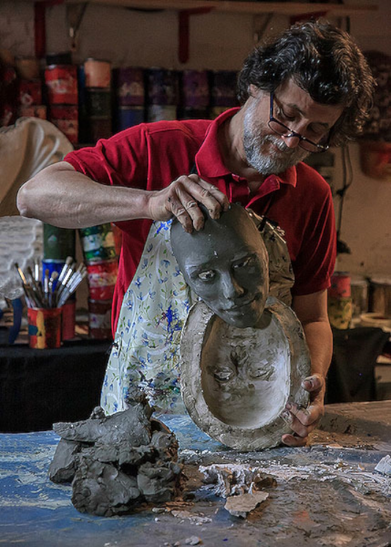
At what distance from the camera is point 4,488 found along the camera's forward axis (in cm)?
159

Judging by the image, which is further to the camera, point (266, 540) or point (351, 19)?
point (351, 19)

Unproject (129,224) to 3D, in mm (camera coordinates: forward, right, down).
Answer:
(2113, -192, -142)

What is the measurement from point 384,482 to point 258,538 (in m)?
0.43

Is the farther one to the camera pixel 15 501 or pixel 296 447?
pixel 296 447

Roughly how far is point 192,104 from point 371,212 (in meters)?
1.58

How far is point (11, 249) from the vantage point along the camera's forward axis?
12.0 ft

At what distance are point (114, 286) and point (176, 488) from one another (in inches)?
71.7

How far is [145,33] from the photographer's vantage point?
170 inches

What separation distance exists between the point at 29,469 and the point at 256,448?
57cm

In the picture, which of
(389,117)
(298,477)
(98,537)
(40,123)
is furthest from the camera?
(389,117)

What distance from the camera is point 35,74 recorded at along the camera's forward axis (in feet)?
12.9

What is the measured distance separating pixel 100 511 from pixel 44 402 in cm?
187

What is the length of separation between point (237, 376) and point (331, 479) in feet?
1.34

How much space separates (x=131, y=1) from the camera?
3.84m

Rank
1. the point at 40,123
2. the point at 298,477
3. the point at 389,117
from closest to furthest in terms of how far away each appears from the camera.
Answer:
1. the point at 298,477
2. the point at 40,123
3. the point at 389,117

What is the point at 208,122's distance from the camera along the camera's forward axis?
88.5 inches

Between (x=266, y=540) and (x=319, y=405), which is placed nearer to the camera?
(x=266, y=540)

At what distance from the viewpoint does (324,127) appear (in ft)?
6.54

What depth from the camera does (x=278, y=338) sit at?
6.41ft

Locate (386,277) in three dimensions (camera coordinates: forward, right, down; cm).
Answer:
(453, 119, 3)

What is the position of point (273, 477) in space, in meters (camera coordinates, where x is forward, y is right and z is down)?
(1.67, 0.18, 0.47)

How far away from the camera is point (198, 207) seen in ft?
5.51
